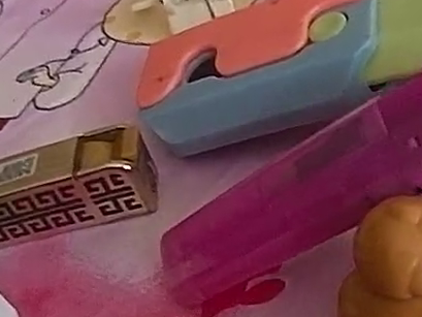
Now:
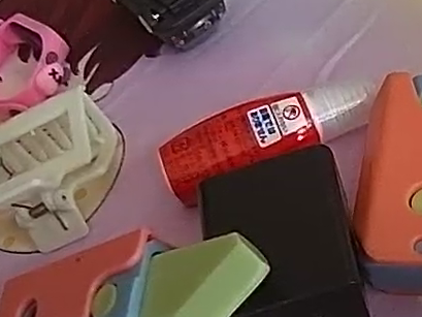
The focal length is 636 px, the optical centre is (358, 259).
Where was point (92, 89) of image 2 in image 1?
out of view
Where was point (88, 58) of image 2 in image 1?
out of view
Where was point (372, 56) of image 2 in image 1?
out of view
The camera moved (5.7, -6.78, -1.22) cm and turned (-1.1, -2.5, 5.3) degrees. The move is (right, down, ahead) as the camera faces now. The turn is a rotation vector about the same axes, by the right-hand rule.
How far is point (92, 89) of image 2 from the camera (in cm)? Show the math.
Match in image 1: out of view, so can't triangulate
Estimated depth ~ 25.0 cm
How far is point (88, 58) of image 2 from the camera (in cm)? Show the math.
Match in image 1: out of view, so can't triangulate
Estimated depth ~ 26.2 cm
